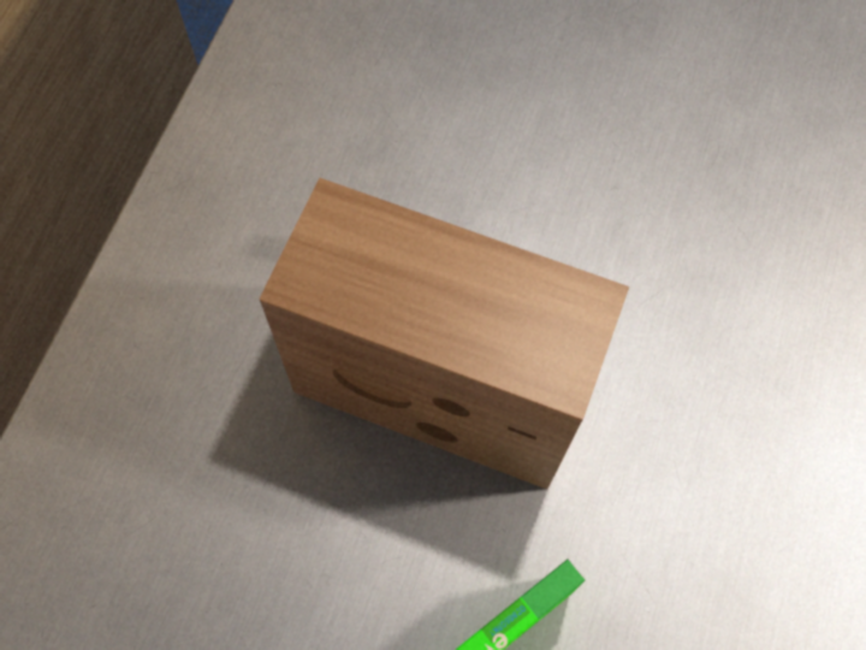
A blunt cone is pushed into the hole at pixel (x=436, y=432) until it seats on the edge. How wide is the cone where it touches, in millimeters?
24 mm
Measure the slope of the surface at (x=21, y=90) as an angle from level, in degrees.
90 deg
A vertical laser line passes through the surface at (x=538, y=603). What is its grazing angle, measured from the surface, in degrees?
90 deg
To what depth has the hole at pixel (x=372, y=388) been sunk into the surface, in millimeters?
3 mm
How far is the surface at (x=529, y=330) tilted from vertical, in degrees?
90 deg
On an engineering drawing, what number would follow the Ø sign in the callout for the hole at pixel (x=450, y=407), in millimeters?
19 mm
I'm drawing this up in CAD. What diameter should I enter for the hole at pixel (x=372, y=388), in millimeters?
42 mm
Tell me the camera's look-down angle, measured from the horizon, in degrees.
68 deg
